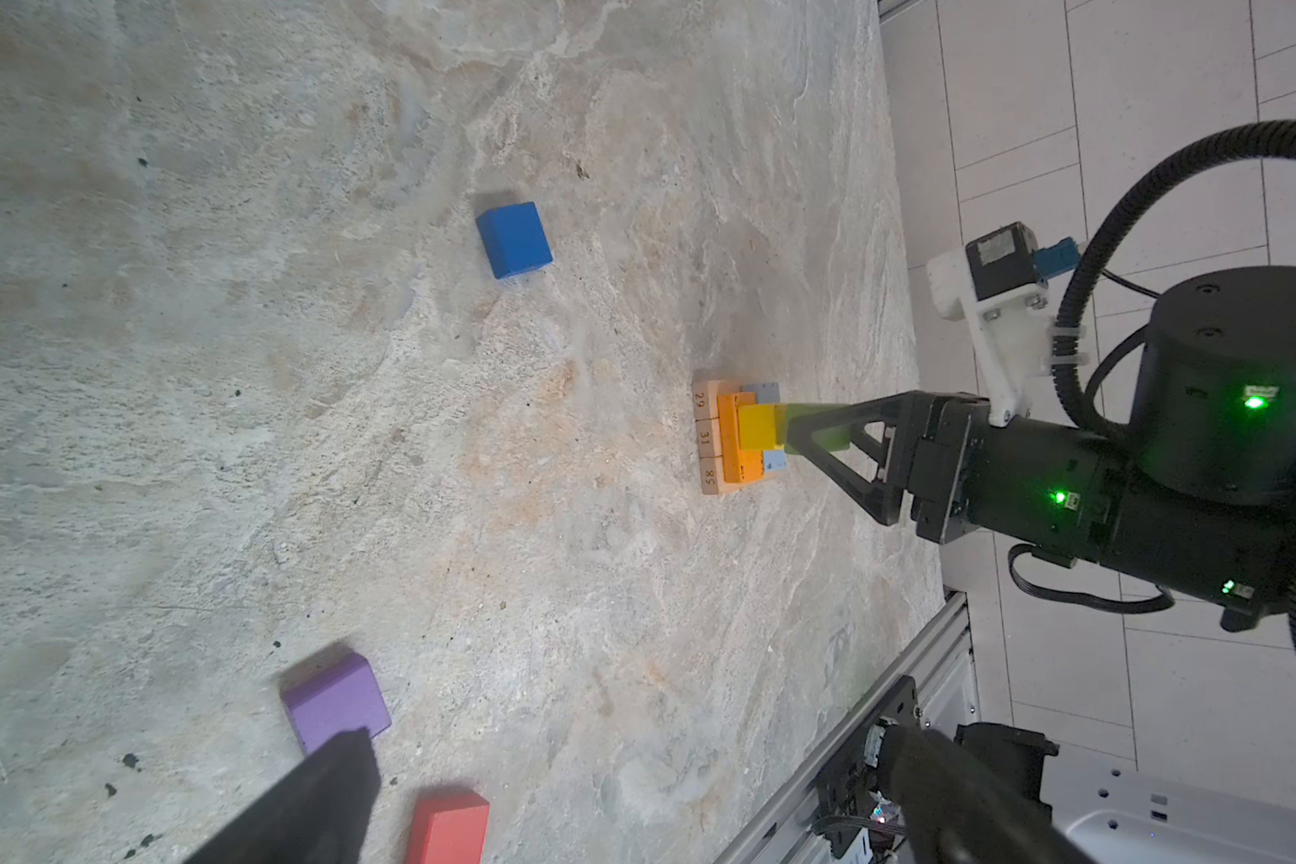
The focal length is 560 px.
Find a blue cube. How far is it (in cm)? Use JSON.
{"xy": [512, 228], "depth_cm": 28.8}
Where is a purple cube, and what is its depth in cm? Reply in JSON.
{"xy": [338, 702], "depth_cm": 21.9}
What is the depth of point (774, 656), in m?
0.453
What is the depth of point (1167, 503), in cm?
24.4
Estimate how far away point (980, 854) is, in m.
0.072
